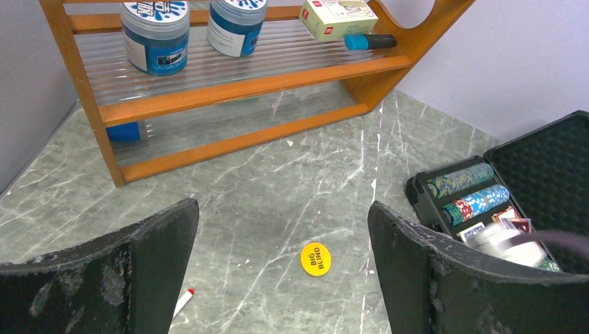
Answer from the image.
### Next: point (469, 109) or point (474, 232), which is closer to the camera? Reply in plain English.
Of point (474, 232) and point (469, 109), the one nearer the lens is point (474, 232).

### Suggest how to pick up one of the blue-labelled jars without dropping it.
Grip it firmly around its sides

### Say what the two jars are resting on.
The slatted shelf of the wooden rack

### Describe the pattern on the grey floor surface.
Marble-like, with pale veins

